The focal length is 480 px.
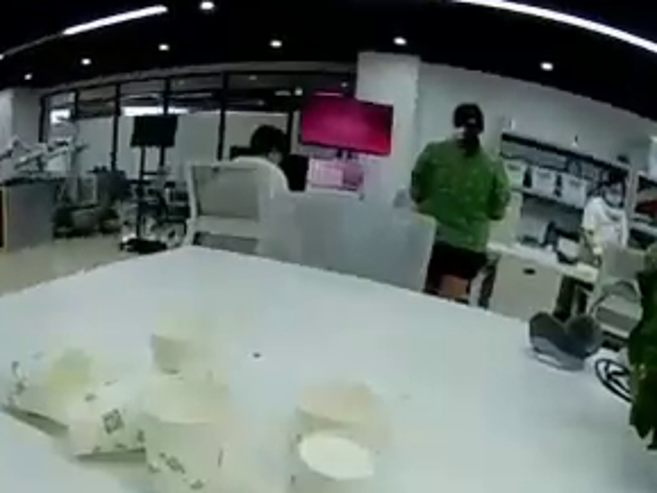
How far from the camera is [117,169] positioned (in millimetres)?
5727

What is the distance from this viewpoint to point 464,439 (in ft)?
1.595

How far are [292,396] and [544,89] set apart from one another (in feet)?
18.078

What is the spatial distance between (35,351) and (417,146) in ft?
16.669

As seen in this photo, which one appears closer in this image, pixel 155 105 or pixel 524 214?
pixel 524 214

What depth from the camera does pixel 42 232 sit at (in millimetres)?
4755

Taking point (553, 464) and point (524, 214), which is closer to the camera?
point (553, 464)

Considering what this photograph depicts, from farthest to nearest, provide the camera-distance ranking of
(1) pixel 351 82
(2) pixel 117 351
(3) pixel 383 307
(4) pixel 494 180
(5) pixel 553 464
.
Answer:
(1) pixel 351 82 → (4) pixel 494 180 → (3) pixel 383 307 → (2) pixel 117 351 → (5) pixel 553 464

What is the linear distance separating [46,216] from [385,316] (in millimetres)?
5125

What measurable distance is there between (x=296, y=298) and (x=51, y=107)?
6.434 meters

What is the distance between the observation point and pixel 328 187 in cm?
328.8

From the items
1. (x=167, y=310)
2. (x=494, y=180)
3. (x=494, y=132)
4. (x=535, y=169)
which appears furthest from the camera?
(x=494, y=132)

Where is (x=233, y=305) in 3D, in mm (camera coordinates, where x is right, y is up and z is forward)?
(-169, -105, 836)

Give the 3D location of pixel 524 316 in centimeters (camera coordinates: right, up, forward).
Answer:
(115.5, -34.5, 264.1)

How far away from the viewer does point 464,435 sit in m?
0.494

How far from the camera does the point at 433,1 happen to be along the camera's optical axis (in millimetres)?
4089

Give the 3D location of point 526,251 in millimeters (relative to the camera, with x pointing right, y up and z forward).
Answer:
(1276, 36, 2931)

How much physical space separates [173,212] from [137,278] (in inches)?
196.44

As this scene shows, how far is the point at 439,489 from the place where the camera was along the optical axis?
38.6 cm

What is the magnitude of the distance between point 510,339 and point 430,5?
4210 millimetres

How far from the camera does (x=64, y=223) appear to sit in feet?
17.069

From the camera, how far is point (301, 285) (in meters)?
1.051

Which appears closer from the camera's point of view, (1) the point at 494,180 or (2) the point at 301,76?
(1) the point at 494,180
